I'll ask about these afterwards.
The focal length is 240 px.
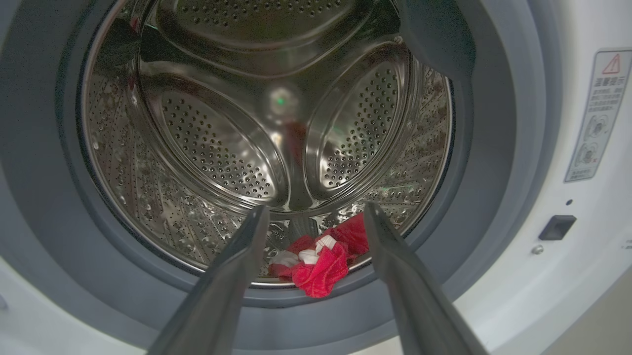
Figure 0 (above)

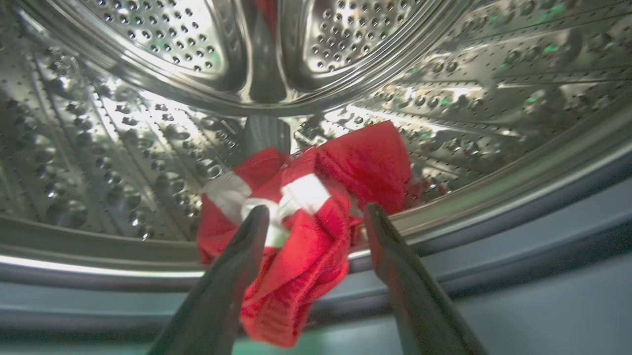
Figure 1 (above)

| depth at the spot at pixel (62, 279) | 106 millimetres. |
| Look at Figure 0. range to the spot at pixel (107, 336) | 166 millimetres. |
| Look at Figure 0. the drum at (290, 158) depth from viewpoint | 499 millimetres. |
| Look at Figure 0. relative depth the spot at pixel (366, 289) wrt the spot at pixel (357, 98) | -202 millimetres. |
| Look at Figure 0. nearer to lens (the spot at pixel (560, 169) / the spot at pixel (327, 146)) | The spot at pixel (560, 169). |
